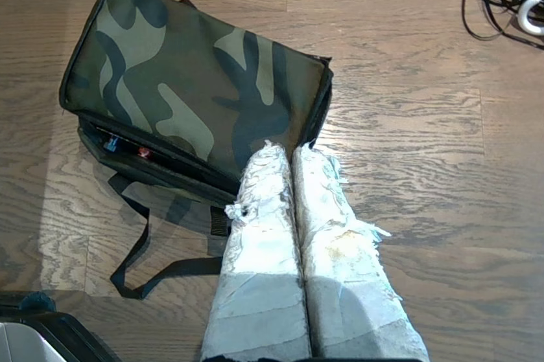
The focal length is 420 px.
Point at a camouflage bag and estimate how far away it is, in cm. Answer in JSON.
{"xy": [187, 90], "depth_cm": 51.0}
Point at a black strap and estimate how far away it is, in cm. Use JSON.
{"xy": [198, 266], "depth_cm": 64.4}
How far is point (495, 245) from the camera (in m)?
0.643
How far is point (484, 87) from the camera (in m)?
0.686
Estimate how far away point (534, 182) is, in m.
0.658
